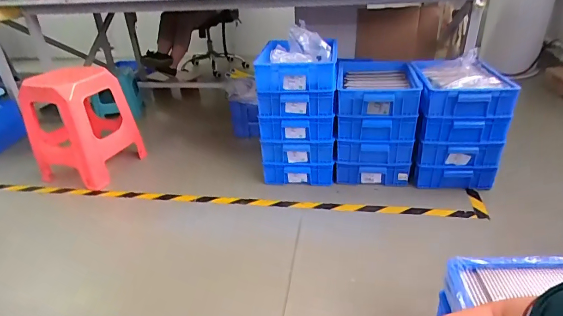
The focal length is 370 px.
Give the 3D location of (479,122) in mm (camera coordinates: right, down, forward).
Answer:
(707, -125, 1314)

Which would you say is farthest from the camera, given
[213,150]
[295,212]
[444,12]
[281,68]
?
[444,12]

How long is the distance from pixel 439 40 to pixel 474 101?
41.90 inches

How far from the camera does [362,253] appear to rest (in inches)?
51.40

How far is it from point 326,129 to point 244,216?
0.453 metres

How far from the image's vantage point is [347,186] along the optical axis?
148.1cm

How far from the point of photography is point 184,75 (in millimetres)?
2778

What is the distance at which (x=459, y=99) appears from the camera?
1.282 metres

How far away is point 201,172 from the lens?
1.666 meters

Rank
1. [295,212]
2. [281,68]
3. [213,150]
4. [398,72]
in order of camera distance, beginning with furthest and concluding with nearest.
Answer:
[213,150] > [398,72] > [295,212] > [281,68]

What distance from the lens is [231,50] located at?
264.5 cm

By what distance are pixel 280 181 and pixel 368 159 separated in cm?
36.1

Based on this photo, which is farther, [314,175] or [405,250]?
[314,175]

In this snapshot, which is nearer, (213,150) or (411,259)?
(411,259)

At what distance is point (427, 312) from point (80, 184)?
4.843 feet

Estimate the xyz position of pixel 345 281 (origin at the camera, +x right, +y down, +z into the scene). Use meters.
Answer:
(0.228, 0.441, 1.313)

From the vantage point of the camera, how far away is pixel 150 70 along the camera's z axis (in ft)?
7.762

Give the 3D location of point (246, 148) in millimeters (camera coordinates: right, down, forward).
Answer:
(-159, -42, 1688)

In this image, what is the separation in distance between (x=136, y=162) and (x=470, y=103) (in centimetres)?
142.5

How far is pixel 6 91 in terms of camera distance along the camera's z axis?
185.5 cm

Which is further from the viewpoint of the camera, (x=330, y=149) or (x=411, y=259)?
(x=330, y=149)

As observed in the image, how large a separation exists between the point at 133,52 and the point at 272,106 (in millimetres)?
1578

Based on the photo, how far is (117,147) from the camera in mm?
1555
